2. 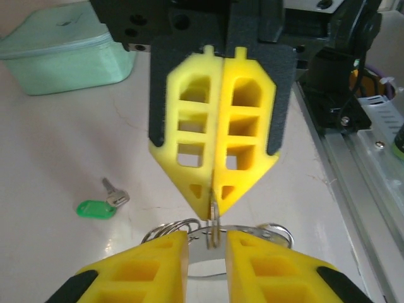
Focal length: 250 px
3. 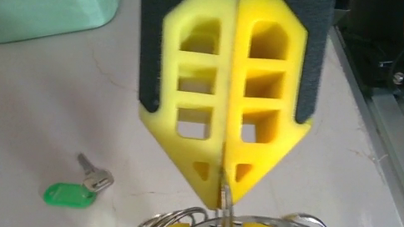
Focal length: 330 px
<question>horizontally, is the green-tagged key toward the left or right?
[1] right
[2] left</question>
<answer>[2] left</answer>
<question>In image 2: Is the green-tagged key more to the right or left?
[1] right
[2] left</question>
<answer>[2] left</answer>
